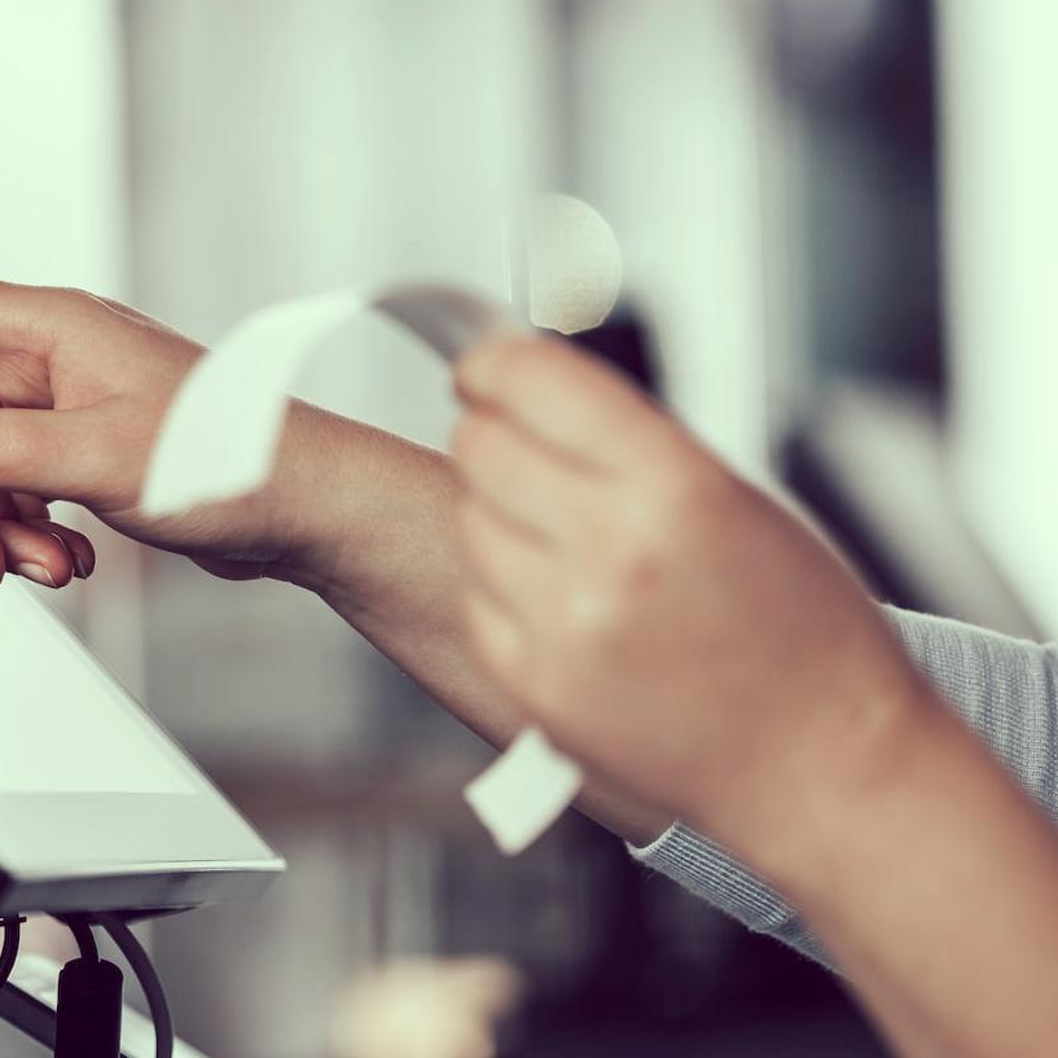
the point at <597, 565> depth (from camera) (centimetres)	71.5
nearest to cam (the point at <279, 536>|the point at <218, 416>)	point at <218, 416>
spatial distance the curled white receipt paper @ <246, 450> to the point at <597, 565> (centimetres)	8.0
the curled white receipt paper @ <246, 450> camera range (centimetres)	74.4
estimated depth of the point at <681, 475> (centimetres)	71.5
the point at <218, 416> / the point at <279, 536> distance (centimetres)	31.0
